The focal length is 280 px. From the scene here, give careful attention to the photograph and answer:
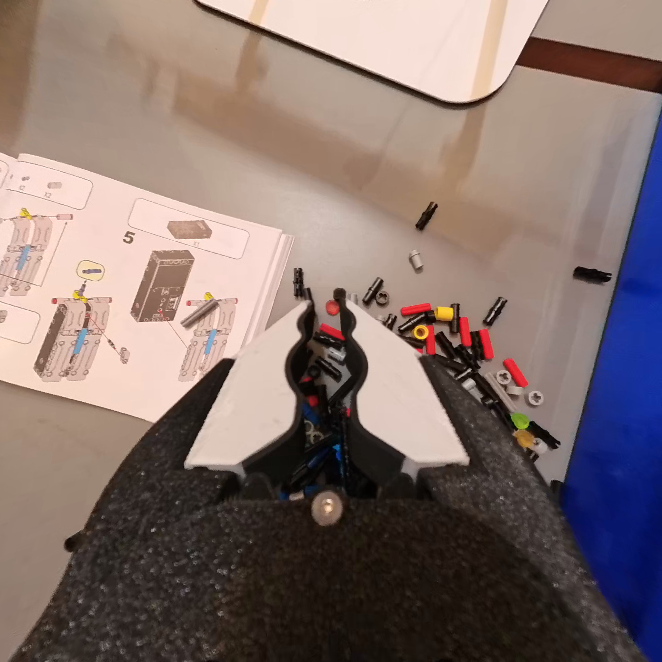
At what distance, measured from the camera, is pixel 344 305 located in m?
0.126

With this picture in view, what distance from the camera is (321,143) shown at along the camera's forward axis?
17.1 cm

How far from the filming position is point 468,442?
0.220 feet

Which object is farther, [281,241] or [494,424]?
[281,241]

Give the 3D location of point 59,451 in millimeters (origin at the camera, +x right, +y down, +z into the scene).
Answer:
(-159, 71, 162)

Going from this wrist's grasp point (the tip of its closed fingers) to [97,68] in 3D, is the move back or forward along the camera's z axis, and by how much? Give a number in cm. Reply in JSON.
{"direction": "forward", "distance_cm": 3.5}

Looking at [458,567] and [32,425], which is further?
[32,425]

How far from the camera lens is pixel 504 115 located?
0.165 metres

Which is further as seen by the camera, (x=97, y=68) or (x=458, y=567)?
(x=97, y=68)

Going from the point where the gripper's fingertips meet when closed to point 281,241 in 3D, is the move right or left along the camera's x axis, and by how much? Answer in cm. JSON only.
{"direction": "left", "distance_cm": 2.9}

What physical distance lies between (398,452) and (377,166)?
0.164 m

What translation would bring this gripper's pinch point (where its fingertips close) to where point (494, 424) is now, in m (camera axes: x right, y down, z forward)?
(0.043, 0.039, -0.080)

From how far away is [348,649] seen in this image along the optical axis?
1.46 inches

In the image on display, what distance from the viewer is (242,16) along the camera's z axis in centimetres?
18.0

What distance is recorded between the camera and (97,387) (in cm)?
15.9

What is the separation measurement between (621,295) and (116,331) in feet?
0.901

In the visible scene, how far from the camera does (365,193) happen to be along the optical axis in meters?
0.166

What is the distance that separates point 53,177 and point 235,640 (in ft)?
0.779

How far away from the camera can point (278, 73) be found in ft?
0.584

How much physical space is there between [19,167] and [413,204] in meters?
0.240

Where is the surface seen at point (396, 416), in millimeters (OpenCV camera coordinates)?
(17, 23, 74)

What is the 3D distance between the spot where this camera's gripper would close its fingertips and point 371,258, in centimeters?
3.8

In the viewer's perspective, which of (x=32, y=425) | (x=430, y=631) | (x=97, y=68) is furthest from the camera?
(x=97, y=68)

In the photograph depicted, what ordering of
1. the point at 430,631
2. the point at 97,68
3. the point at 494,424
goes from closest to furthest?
1. the point at 430,631
2. the point at 494,424
3. the point at 97,68

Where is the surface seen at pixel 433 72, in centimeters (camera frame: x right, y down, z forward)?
(6.2, -15.5, 16.7)

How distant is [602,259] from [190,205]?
9.44 inches

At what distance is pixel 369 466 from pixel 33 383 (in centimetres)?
19.6
